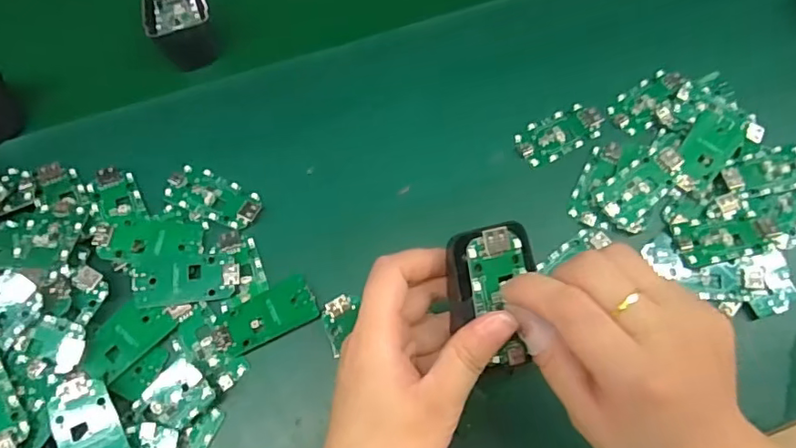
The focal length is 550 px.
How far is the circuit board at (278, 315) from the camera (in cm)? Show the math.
Edges: (227, 349), (317, 304)
Actual span ~ 6.2 cm
Span in the image = sqrt((317 - 227)**2 + (349 - 304)**2) = 101 px
Depth = focal length * actual span / span in the image = 550 * 6.2 / 101 = 33.8 cm
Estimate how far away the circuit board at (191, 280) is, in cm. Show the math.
Edges: (131, 284), (239, 276)
Actual span ~ 6.7 cm
Span in the image = sqrt((239 - 131)**2 + (284 - 276)**2) = 108 px
Depth = focal length * actual span / span in the image = 550 * 6.7 / 108 = 34.1 cm
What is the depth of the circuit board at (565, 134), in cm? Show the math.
Edges: (517, 152), (604, 114)
Actual span ~ 6.6 cm
Span in the image = sqrt((604 - 517)**2 + (152 - 114)**2) = 95 px
Depth = focal length * actual span / span in the image = 550 * 6.6 / 95 = 38.2 cm
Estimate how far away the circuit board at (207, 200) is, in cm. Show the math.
Edges: (164, 188), (262, 208)
Actual span ~ 6.6 cm
Span in the image = sqrt((262 - 164)**2 + (208 - 188)**2) = 100 px
Depth = focal length * actual span / span in the image = 550 * 6.6 / 100 = 36.3 cm
